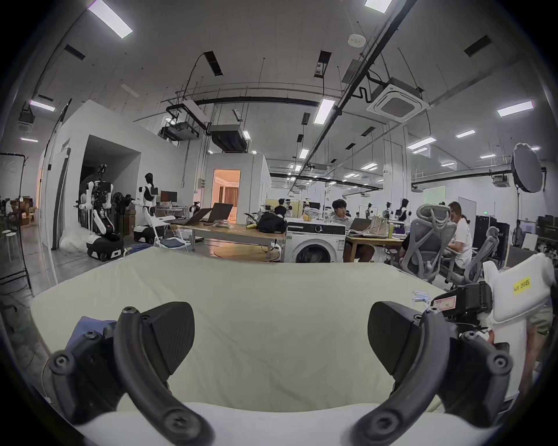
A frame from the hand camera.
The distance between the camera and point 273,321 comes out to 0.49 meters.
In this image, point 268,246 is behind point 297,317 by roughly 0.97 meters.
The range from the camera to point 373,235 is 1.54 meters.
The distance between the camera and point 160,255 comes out to 0.94 meters.
